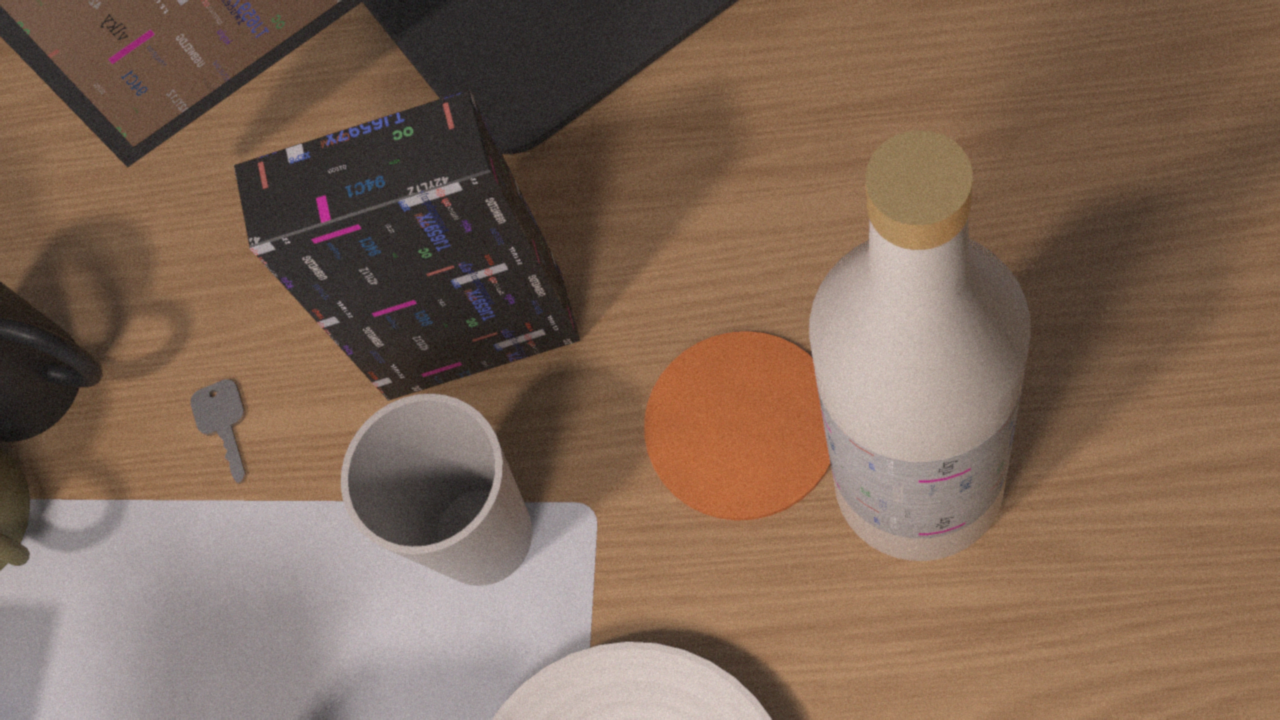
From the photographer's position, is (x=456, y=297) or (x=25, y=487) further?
(x=25, y=487)

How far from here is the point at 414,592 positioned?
762 millimetres

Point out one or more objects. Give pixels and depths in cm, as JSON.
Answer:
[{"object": "coaster", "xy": [738, 426], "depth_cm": 76.2}, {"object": "cup", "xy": [437, 490], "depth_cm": 75.4}]

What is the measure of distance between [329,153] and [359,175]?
17mm

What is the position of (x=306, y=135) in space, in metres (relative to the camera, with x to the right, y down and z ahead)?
(-0.174, -0.117, 0.859)

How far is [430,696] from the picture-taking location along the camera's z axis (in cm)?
74.3

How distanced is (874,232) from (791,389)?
0.282 meters

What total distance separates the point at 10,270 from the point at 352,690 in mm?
300

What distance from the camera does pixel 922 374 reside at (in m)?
0.539

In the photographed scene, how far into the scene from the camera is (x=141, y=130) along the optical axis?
2.523ft

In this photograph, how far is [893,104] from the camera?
812 millimetres

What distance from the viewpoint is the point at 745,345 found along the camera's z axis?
775mm

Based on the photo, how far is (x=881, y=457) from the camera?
1.961ft

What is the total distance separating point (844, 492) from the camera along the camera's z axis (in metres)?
0.691

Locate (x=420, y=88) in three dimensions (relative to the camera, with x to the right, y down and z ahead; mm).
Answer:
(-115, -142, 859)

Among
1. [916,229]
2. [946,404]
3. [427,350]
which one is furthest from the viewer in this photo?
[427,350]

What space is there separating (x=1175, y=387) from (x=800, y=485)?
6.85 inches

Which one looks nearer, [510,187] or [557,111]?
[510,187]
